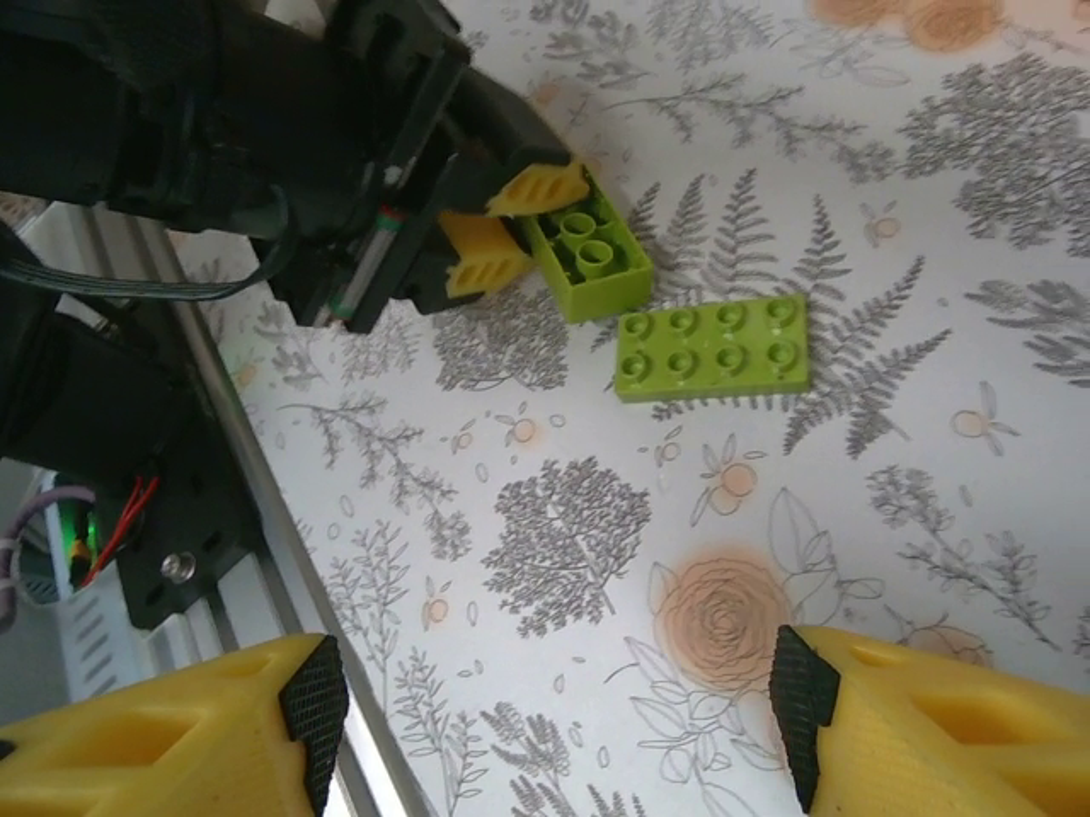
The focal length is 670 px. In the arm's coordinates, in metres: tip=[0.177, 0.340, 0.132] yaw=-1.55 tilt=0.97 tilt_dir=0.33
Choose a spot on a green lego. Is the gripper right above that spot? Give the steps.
Green lego: pixel (591, 254)
Going straight down, the gripper lands at: (721, 700)
Gap right in the picture ≈ -0.023 m
Gap up in the picture ≈ 0.149 m
Picture right, in the arm's axes = (cos(yaw), sin(yaw)) = (cos(-1.55), sin(-1.55)) = (0.021, -1.000)
Picture up, in the arm's axes = (-sin(yaw), cos(yaw)) = (1.000, 0.021)
Move = gap right · picture right + gap up · picture up = -0.023 · (0.021, -1.000) + 0.149 · (1.000, 0.021) = (0.149, 0.026) m
Target = tip + move = (0.177, 0.340) + (0.149, 0.026) = (0.326, 0.366) m
Distance to move = √(0.149² + 0.026²) = 0.151 m
Lined up (within 0.02 m)? 0.151 ≥ 0.02, so no
